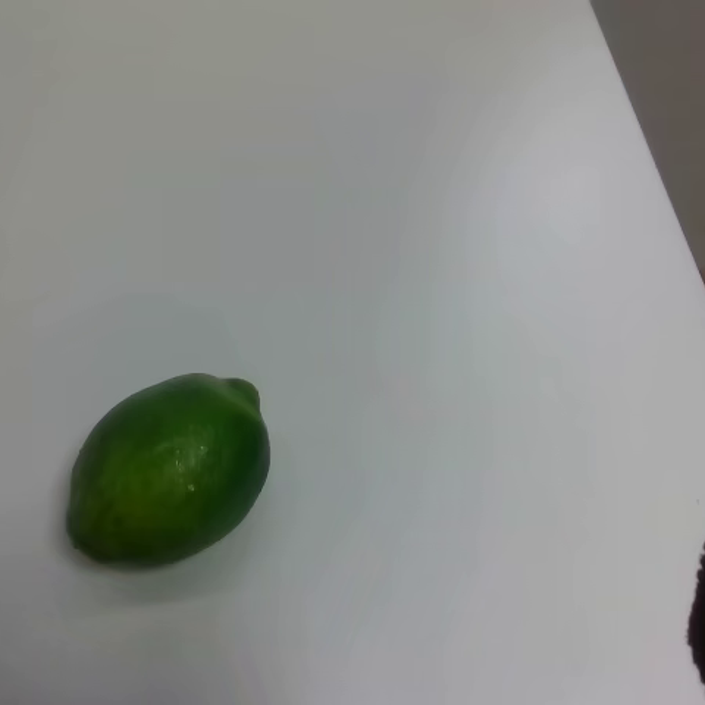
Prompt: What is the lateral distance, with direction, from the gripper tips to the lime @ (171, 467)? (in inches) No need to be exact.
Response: Roughly 2 in to the left.

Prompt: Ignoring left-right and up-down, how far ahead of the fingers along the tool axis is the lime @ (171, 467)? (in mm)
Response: Looks like 195 mm.

